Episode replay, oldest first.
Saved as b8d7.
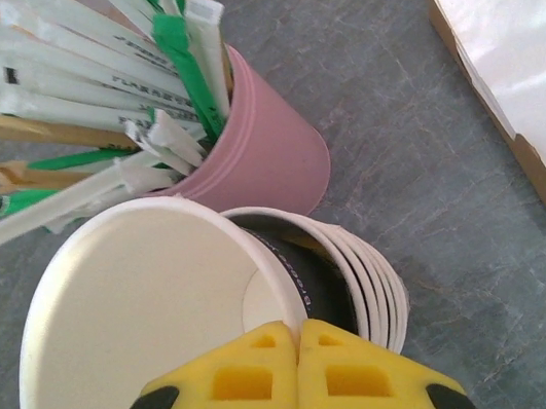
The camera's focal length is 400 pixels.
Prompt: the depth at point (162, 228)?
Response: Roughly 12.8 cm from the viewpoint.

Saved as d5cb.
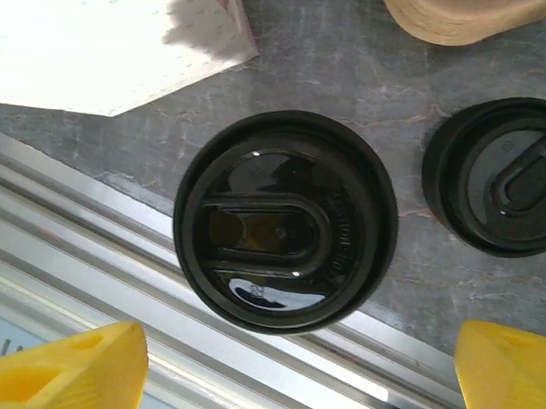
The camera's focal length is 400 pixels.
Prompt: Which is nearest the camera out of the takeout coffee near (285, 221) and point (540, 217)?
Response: It looks like the takeout coffee near (285, 221) is nearer.

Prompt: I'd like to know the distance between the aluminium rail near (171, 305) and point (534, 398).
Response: My estimate is 26.4 cm.

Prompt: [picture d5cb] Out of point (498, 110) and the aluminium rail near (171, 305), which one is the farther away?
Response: That's the aluminium rail near (171, 305).

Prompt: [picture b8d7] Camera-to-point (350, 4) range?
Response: I'd say 37.2 cm.

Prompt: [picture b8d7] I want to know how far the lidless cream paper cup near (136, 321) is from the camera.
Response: Somewhere near 14.5 cm.

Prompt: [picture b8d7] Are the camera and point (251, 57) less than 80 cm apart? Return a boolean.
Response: True

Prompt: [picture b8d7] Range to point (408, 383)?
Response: It's roughly 6.4 cm from the lens.

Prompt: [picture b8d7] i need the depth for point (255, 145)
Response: Close to 23.8 cm.

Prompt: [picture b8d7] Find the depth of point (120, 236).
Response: About 12.6 cm.

